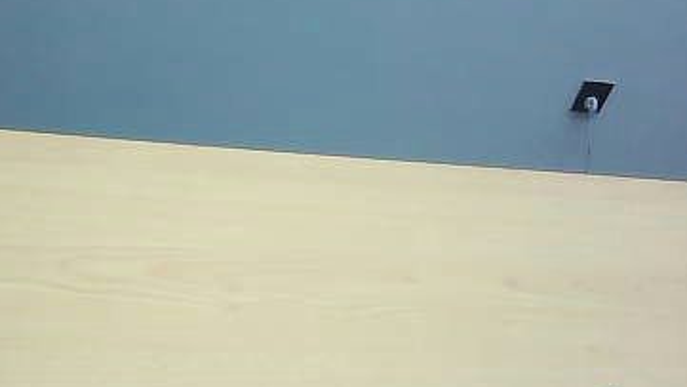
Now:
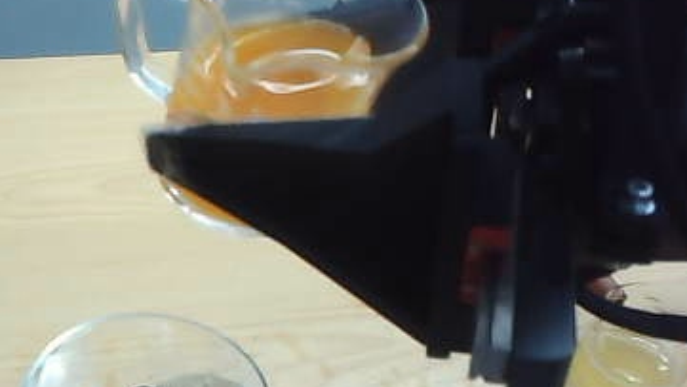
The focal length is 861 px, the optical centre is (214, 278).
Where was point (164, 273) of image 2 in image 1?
[204, 364]
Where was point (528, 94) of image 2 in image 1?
moved
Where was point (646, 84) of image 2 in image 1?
moved
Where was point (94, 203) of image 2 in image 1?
[145, 285]
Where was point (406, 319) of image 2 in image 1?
moved
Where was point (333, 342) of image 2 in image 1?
out of view
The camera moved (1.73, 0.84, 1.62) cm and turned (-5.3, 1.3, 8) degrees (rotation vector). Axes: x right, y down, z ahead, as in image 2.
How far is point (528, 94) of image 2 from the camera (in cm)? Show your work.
In image 1: it moved, so can't triangulate
Depth by eye ≈ 19.3 cm
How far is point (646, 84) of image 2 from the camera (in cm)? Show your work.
In image 1: it moved, so can't triangulate
Depth by eye ≈ 17.1 cm
